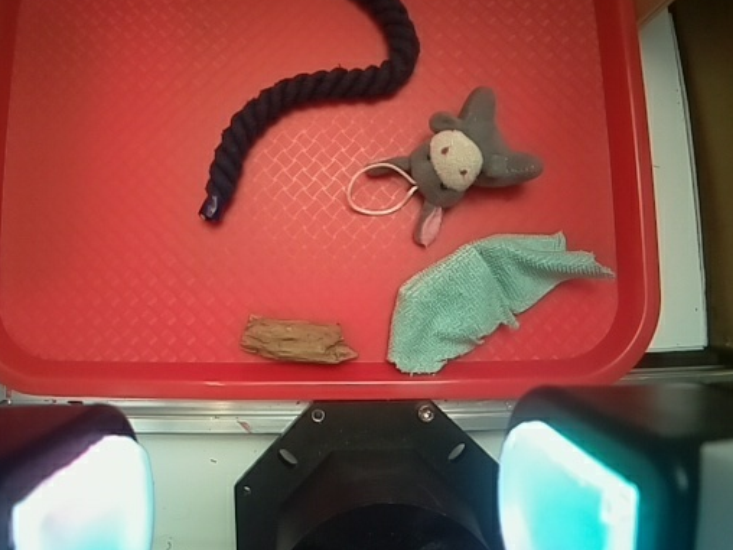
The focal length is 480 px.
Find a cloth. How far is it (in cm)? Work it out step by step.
Position in the image: (481, 298)
Edge pixels: (389, 342), (566, 245)
Size in pixels = sqrt((566 - 389)^2 + (342 - 245)^2) = 202 px
Actual size: about 11.7 cm
Depth = focal length * actual size / size in pixels = 480 * 11.7 / 202 = 27.8 cm
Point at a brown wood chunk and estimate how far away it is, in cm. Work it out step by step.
Position in the image: (299, 339)
Edge pixels: (243, 336), (349, 346)
Size in pixels = sqrt((349 - 243)^2 + (346 - 336)^2) = 106 px
Actual size: about 6.1 cm
Depth = focal length * actual size / size in pixels = 480 * 6.1 / 106 = 27.6 cm
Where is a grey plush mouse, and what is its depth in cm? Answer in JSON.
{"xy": [461, 162], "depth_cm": 24.6}
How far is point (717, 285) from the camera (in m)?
0.28
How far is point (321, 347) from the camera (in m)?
0.27
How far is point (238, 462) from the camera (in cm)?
28.0
